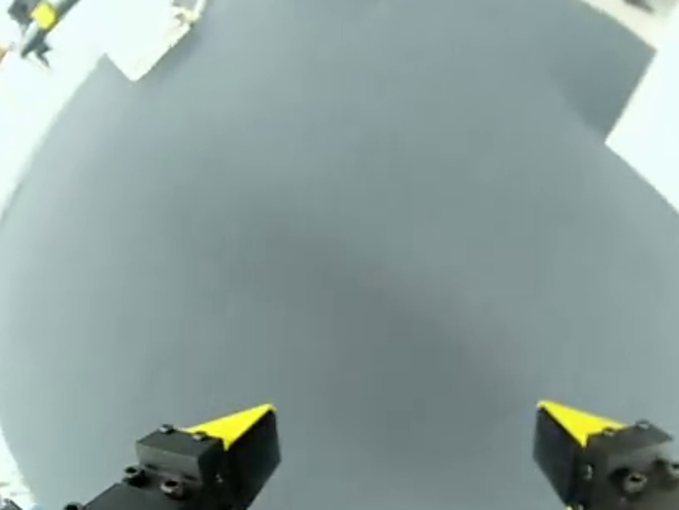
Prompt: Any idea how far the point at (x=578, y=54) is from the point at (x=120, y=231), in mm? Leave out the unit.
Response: 648

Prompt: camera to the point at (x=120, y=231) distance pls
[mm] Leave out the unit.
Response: 405

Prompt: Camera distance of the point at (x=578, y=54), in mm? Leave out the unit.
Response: 349

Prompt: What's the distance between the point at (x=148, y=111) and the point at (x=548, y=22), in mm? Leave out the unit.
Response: 597

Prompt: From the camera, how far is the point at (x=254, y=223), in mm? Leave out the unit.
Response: 363

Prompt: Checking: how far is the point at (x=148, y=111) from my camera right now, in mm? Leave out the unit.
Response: 456

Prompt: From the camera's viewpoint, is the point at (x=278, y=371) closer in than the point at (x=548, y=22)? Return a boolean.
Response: true

